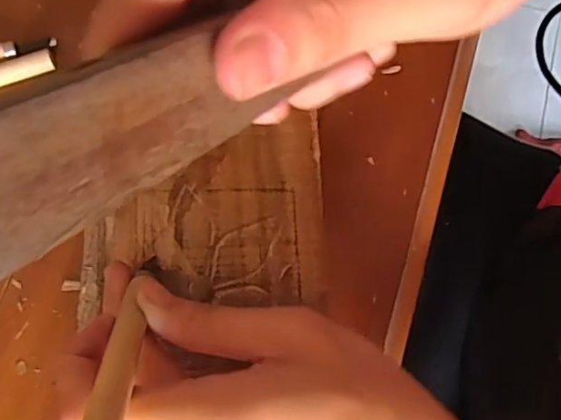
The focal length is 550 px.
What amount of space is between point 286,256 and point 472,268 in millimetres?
185

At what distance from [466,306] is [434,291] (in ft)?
0.07

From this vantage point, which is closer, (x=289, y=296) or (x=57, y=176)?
(x=57, y=176)

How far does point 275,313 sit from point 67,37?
8.86 inches

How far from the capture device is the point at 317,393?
0.561ft

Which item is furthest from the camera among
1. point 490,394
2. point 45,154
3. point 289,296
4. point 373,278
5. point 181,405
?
point 490,394

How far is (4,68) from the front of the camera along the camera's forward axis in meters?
0.31

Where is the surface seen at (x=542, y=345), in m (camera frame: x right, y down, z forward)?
(0.162, 0.085, 0.353)

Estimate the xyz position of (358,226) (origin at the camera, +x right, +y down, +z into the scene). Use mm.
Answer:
(41, 9, 299)

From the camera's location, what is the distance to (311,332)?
7.65 inches

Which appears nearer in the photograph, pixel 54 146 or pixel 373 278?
pixel 54 146

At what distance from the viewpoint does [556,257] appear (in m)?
0.37

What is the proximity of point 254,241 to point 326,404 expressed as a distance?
99mm

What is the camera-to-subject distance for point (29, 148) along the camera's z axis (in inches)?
3.62

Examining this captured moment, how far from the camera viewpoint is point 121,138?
0.11 m

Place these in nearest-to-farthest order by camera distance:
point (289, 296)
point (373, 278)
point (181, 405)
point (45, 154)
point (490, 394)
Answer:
point (45, 154) < point (181, 405) < point (289, 296) < point (373, 278) < point (490, 394)

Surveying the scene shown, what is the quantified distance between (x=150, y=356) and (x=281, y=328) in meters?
0.05

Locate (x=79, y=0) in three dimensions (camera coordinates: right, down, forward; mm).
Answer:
(-122, -127, 325)

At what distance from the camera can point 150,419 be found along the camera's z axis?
159mm

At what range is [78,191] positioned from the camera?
100 mm

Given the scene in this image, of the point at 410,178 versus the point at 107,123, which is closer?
the point at 107,123

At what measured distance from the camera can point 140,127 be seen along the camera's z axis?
0.362 feet

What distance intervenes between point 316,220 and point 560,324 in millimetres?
195
